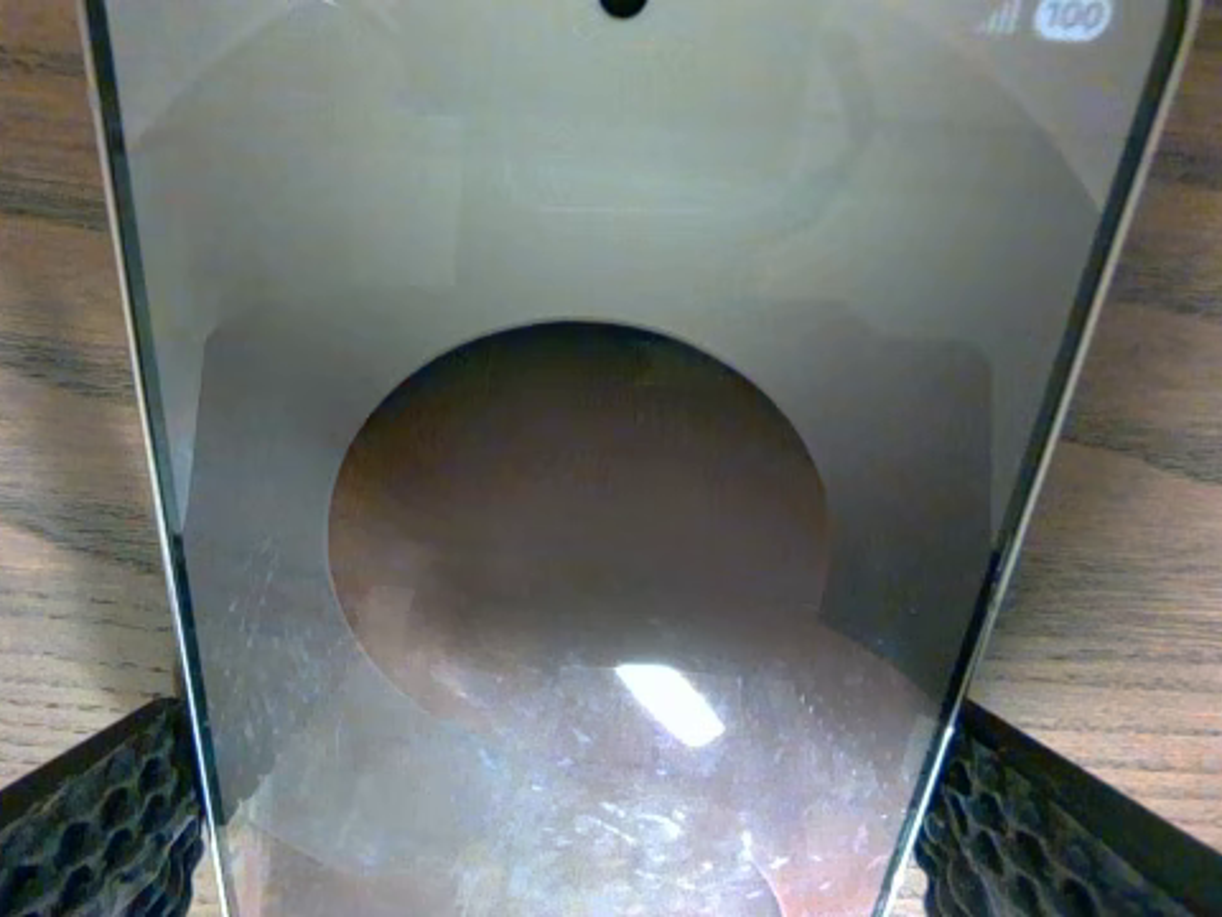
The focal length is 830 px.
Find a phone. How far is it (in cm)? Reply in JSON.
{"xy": [614, 278], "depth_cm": 6.8}
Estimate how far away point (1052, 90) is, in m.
0.062
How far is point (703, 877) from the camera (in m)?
0.097
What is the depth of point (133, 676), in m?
0.095
